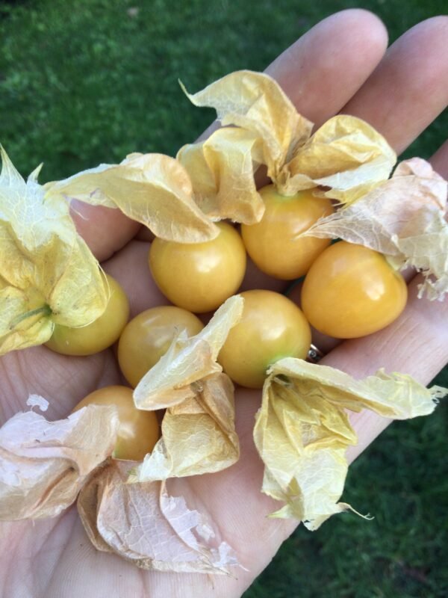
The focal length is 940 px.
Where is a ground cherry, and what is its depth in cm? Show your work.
Location: (352, 291)
Endpoints: (302, 294), (407, 289)
Size in pixels = √((407 − 302)² + (294 − 289)²) = 105 px
True size ≈ 1.8 cm
Depth = focal length × true size / size in pixels = 940 × 1.8 / 105 = 16.1 cm
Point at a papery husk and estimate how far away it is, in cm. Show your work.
Location: (295, 143)
Endpoints: (186, 92), (381, 180)
Size in pixels = √((381 − 186)² + (180 − 92)²) = 214 px
True size ≈ 3.7 cm
Depth = focal length × true size / size in pixels = 940 × 3.7 / 214 = 16.3 cm
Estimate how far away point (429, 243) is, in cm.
15.5
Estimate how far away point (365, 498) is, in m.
0.21
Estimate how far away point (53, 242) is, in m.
0.15
